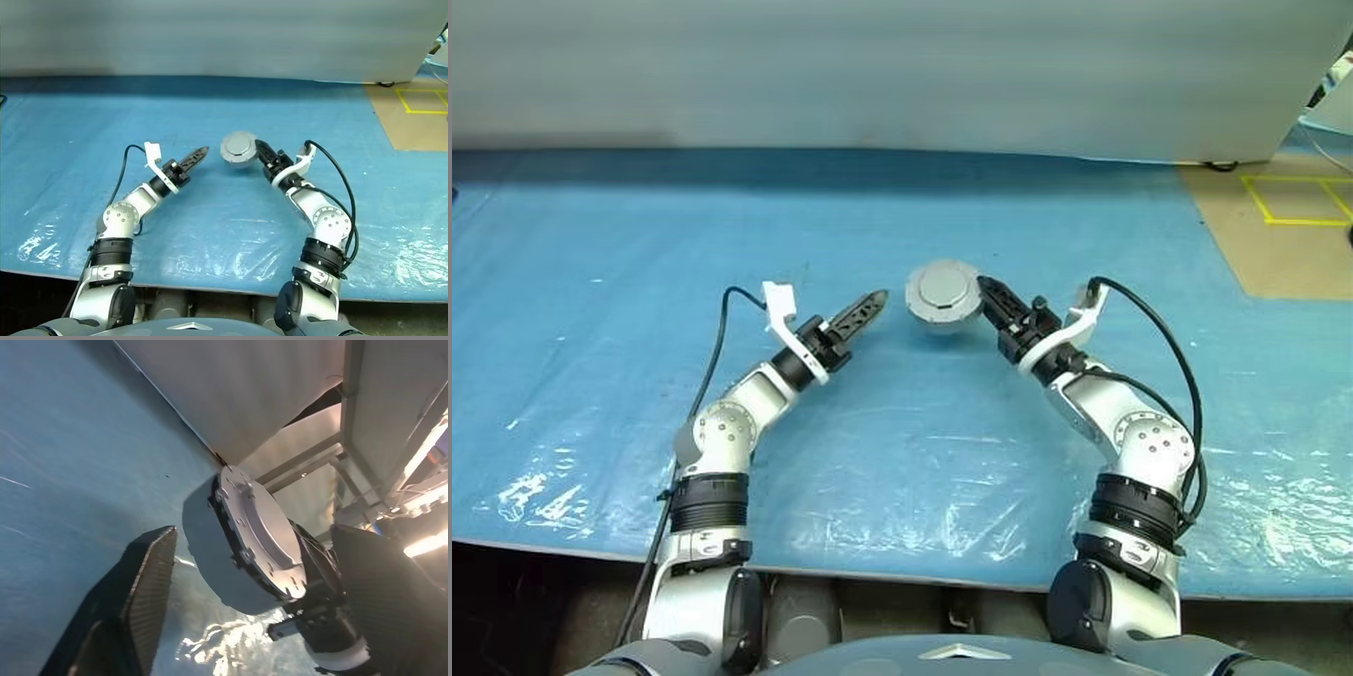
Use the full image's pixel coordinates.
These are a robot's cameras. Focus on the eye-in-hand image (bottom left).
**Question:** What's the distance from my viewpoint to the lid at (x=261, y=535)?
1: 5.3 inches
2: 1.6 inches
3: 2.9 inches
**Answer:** 1

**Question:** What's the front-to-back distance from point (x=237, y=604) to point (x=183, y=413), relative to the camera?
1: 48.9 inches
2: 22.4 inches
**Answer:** 2

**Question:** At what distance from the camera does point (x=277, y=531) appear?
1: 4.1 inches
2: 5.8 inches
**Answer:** 2

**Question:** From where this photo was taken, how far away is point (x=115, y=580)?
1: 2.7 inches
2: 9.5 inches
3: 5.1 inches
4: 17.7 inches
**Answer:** 1

